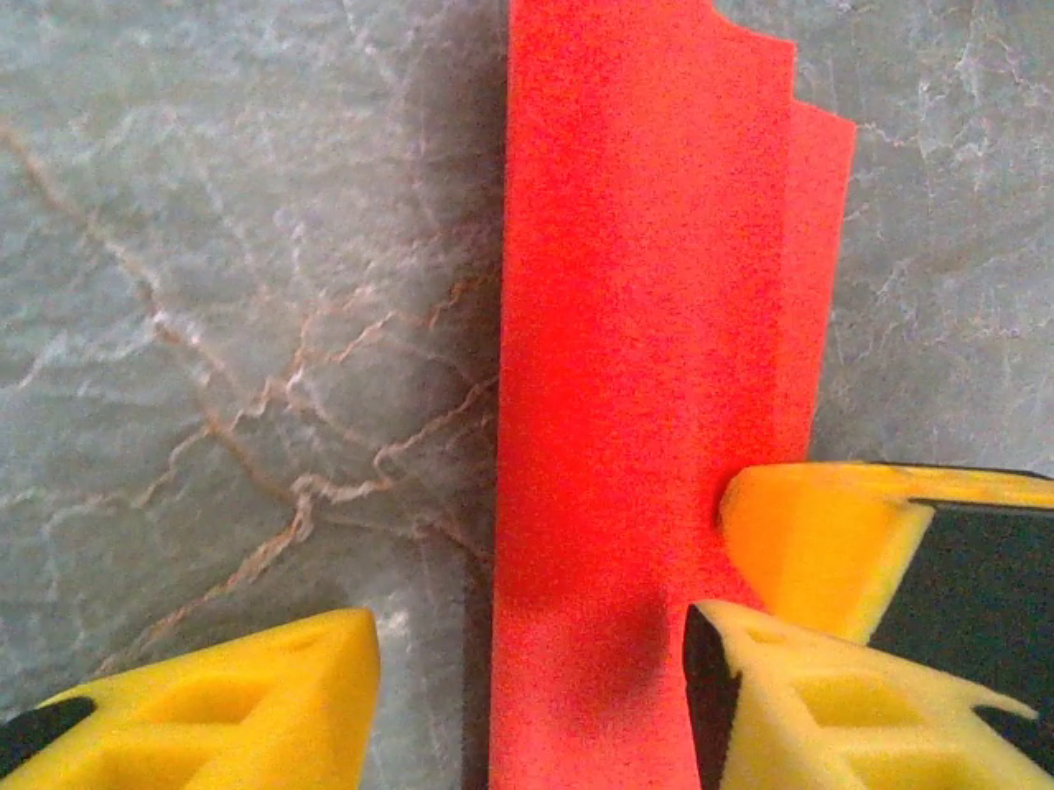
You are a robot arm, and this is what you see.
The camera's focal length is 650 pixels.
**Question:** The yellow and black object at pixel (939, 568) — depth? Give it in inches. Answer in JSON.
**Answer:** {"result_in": 4.1}

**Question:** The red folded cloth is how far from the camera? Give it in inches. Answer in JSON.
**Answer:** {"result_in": 4.5}

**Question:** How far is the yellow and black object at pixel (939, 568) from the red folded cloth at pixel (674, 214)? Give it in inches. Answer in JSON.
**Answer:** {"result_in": 2.9}

